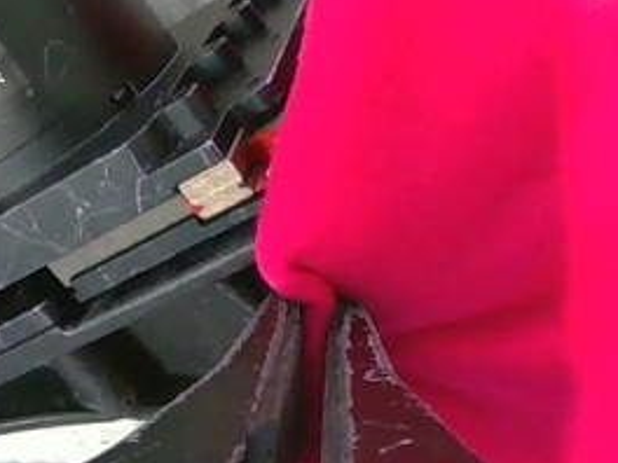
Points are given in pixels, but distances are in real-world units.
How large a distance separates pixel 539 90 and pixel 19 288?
0.334 ft

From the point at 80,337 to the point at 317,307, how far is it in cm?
4.2

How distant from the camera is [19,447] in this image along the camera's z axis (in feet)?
0.836

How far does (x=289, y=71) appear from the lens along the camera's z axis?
0.155 metres

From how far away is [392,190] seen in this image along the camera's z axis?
15.4 cm

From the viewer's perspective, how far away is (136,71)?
154 millimetres

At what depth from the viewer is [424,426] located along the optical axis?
9.2 centimetres

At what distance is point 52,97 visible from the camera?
0.145 metres

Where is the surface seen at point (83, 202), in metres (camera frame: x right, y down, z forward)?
(-0.034, -0.004, 0.139)

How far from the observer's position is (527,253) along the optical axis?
0.177m

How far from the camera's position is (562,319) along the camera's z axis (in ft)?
0.589

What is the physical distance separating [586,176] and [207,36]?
78mm

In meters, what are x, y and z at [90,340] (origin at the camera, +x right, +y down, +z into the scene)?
(-0.036, 0.018, 0.152)

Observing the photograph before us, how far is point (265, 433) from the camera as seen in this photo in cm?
9.1

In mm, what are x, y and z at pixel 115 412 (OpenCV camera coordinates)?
(-35, 33, 171)
